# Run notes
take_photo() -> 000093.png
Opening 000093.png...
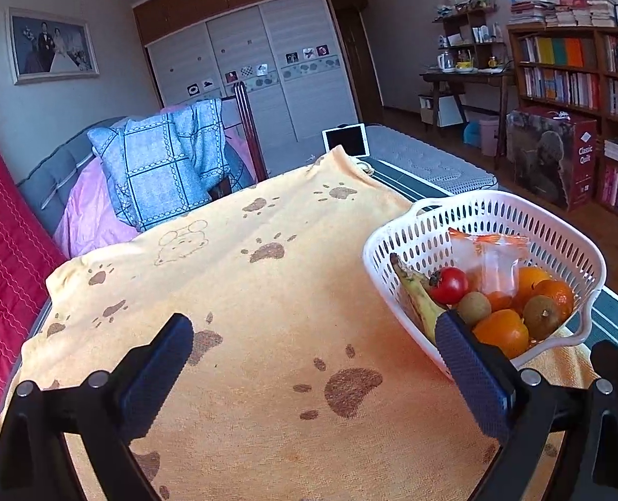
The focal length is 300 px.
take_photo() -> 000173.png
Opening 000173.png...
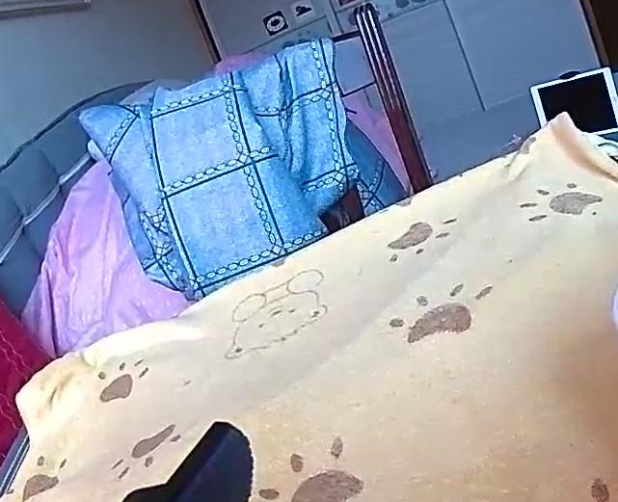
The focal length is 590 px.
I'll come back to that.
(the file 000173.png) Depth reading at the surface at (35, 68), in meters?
2.12
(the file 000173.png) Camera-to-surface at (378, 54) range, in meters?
0.84
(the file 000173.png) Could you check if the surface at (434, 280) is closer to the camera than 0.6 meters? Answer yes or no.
Yes.
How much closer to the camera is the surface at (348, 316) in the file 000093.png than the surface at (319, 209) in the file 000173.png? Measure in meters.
0.60
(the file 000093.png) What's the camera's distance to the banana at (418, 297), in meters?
0.16
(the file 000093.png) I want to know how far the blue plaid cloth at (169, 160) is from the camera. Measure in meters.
0.67
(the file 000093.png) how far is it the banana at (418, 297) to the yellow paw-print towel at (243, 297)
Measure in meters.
0.22
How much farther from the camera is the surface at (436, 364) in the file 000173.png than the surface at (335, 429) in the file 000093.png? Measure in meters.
0.17
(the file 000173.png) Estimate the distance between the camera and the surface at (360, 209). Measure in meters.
0.92
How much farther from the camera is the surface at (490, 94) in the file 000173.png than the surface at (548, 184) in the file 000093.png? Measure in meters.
2.22
